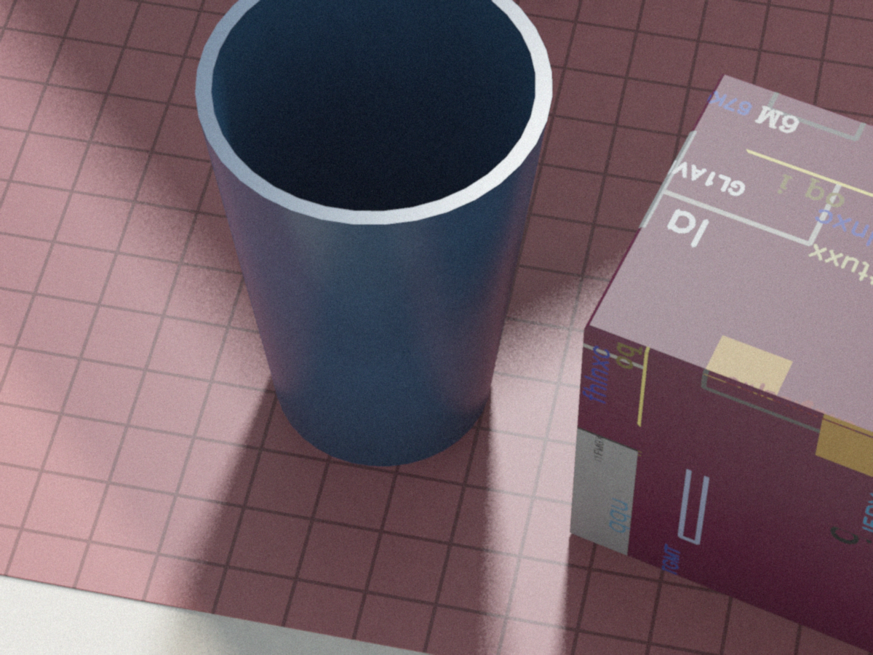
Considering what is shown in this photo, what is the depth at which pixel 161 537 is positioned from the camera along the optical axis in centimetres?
58.2

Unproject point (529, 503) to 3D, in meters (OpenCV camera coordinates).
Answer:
(0.020, 0.037, 0.586)

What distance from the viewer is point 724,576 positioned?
0.567m

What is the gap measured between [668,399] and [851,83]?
0.155 metres

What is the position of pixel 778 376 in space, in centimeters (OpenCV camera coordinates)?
(6.3, 0.9, 51.3)

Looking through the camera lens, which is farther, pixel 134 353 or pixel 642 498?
pixel 134 353

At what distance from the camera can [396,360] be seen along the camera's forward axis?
0.551 metres

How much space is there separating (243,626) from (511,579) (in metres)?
0.056

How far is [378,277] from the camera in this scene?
52.2 cm

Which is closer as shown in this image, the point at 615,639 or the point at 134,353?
the point at 615,639

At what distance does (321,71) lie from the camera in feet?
1.842

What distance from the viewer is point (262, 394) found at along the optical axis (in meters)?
0.603

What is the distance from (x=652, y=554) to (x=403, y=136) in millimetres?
101

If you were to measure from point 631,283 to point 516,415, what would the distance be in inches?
3.17

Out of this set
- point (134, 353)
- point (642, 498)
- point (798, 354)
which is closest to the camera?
point (798, 354)

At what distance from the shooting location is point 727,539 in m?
0.555

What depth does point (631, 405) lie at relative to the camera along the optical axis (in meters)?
0.534
